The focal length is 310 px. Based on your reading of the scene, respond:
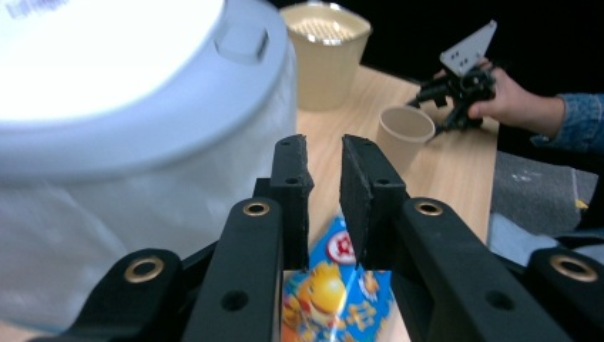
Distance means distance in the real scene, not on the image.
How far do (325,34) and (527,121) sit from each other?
1.153 feet

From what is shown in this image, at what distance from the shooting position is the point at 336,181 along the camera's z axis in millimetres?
431

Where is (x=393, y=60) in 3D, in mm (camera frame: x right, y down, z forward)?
(301, -353, 990)

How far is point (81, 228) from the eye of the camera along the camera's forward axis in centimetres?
10.4

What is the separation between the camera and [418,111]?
0.422 m

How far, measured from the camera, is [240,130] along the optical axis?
0.403 ft

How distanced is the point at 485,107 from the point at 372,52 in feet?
2.026

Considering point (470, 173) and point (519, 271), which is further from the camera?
point (470, 173)

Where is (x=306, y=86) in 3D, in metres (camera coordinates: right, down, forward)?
(0.011, -0.137, 0.504)

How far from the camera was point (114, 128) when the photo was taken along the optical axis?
0.098 meters

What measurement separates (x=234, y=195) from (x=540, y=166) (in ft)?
6.144

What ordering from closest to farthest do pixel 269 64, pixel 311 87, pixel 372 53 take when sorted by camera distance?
1. pixel 269 64
2. pixel 311 87
3. pixel 372 53

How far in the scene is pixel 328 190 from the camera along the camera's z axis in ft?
1.371

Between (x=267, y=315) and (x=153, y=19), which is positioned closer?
(x=267, y=315)

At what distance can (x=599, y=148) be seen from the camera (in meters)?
0.474

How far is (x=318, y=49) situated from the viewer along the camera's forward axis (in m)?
0.453

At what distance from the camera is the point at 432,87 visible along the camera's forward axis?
0.518 meters

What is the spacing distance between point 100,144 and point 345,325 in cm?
22.9

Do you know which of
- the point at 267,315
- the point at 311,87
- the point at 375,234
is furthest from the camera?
the point at 311,87

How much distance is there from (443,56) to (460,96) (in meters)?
0.068

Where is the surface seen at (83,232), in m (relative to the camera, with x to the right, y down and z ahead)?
(-0.074, 0.021, 0.105)

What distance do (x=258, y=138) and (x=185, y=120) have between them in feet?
0.119
